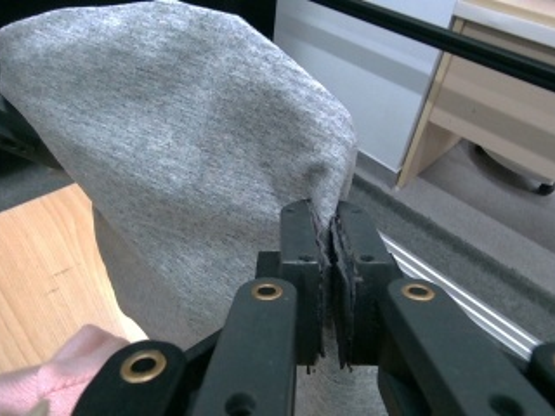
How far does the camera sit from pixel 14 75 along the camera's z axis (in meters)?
0.15

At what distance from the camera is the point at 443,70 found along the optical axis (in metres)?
1.22

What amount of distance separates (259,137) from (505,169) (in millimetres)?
1907

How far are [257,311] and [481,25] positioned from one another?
50.11 inches

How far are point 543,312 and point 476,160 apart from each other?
80.6 centimetres

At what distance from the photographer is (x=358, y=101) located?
1.50 metres

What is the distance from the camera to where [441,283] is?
1.21 metres

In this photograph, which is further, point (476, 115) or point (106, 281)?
point (476, 115)

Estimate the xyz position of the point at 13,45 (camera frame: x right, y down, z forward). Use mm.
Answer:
(-99, -61, 142)

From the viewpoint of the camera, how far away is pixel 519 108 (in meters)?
1.11

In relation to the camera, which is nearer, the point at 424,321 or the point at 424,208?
the point at 424,321

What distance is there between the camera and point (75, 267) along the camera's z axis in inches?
18.20

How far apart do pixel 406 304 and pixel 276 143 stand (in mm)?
58

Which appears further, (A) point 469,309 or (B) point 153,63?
(A) point 469,309

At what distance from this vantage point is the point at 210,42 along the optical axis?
0.11 meters

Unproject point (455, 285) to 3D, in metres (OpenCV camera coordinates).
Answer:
(0.577, 0.251, 1.201)

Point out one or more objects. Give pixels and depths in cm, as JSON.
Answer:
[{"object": "grey beanie", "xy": [174, 130], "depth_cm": 11.7}]

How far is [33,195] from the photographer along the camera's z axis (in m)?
1.37
